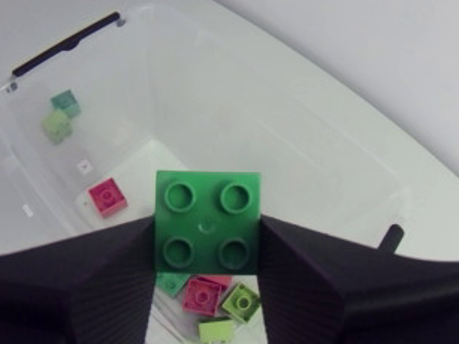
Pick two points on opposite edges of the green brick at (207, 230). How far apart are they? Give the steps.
Actual span ≈ 3.0 cm
Endpoints: (207, 172), (207, 274)
Apparent span = 274 − 172 = 102 px
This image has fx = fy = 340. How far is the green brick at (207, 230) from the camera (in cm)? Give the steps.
Distance from the camera = focal length × actual span / apparent span = 340 × 3.0 / 102 = 10.0 cm
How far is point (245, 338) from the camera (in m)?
0.29
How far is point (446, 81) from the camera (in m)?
0.39
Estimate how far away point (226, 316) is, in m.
0.30
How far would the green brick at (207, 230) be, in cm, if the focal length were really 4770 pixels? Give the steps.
Distance from the camera = focal length × actual span / apparent span = 4770 × 3.0 / 102 = 140.3 cm
